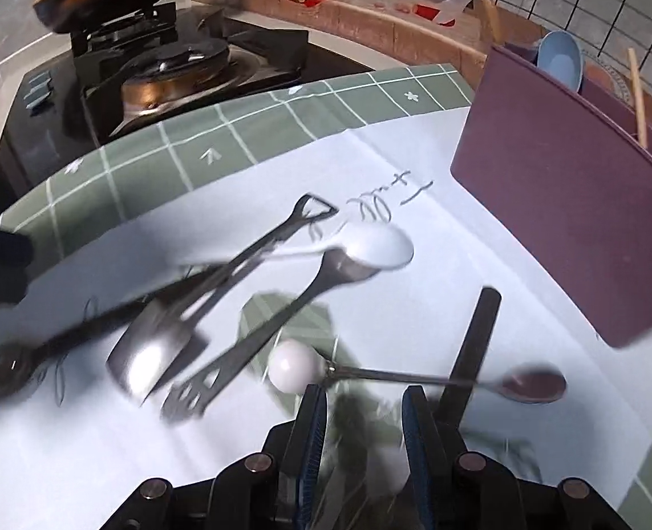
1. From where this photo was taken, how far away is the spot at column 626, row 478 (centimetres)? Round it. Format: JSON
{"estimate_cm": 11}
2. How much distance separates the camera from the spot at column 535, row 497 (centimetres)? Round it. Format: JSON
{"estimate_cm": 6}
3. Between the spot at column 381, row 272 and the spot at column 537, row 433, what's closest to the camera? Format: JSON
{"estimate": "spot at column 537, row 433"}
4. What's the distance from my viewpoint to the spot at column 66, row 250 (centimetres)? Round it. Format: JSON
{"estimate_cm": 18}
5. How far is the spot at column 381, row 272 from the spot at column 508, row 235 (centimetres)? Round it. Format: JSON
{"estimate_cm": 10}
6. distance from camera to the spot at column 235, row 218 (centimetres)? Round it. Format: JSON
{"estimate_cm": 20}
